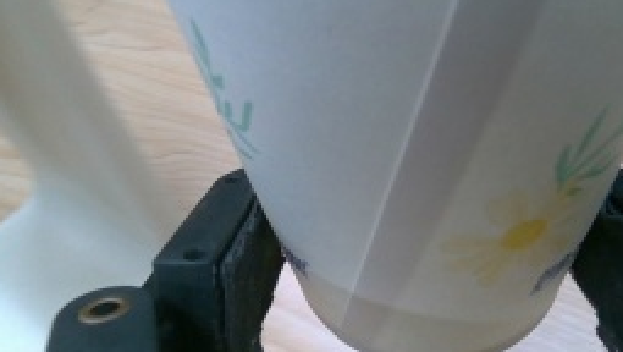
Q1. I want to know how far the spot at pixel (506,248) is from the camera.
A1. The depth is 61 millimeters.

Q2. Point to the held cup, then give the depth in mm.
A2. (426,99), 46 millimeters

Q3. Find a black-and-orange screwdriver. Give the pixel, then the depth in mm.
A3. I can't tell, because I don't see any black-and-orange screwdriver.

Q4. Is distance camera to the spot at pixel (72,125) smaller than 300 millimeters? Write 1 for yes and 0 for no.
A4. 1

